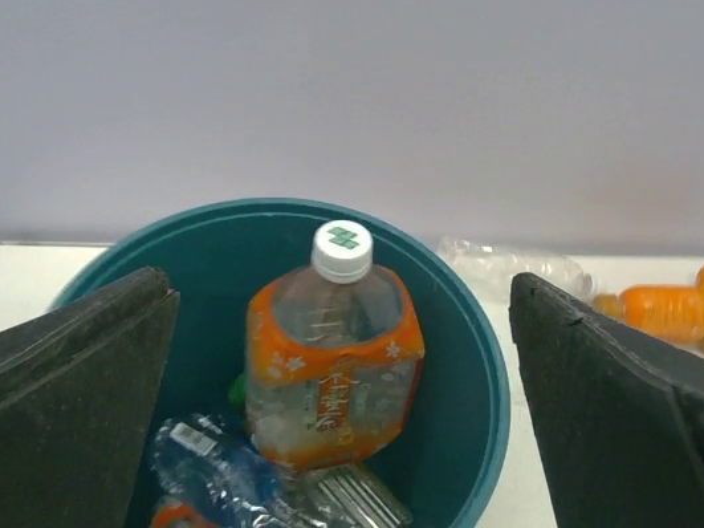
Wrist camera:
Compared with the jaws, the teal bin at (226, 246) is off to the left.
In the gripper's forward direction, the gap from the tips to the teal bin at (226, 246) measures 14.6 centimeters.
